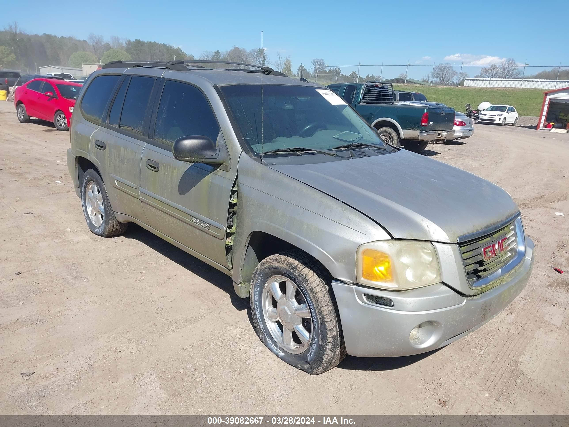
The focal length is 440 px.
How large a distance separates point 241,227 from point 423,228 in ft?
4.19

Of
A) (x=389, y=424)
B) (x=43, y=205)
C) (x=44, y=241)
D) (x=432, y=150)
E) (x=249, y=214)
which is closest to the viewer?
(x=389, y=424)

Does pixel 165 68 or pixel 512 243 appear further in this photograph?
pixel 165 68

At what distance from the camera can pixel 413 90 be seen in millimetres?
45781

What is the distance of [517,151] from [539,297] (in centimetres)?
1293

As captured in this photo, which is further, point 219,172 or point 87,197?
point 87,197

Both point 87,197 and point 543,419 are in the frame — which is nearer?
point 543,419

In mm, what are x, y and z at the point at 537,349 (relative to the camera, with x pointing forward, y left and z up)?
(3344, -1908, -1030)

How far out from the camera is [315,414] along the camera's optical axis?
2613mm

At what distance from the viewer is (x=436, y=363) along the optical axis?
124 inches

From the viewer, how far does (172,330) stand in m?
3.42

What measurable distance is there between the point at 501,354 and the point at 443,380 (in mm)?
628

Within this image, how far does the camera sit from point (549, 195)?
8.48 metres

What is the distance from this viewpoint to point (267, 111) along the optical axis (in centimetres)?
361

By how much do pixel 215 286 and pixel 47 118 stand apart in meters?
13.8

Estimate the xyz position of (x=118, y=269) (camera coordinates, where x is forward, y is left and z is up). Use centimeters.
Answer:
(445, 167, -56)

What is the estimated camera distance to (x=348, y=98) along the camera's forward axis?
1284 centimetres

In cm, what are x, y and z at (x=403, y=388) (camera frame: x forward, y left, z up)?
(288, -77, -114)

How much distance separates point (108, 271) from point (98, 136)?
1.43 metres

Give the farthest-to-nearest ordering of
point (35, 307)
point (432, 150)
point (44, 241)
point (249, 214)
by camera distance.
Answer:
point (432, 150)
point (44, 241)
point (35, 307)
point (249, 214)

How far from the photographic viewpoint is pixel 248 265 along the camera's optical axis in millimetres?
3273

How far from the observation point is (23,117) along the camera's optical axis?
54.2ft

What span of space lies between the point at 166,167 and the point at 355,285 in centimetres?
203
